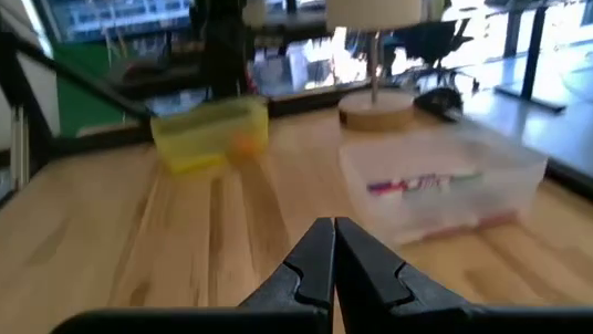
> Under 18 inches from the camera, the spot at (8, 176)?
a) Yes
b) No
b
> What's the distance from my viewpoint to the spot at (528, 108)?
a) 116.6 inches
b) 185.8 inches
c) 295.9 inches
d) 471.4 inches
a
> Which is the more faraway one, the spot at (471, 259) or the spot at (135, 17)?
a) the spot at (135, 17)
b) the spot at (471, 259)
a
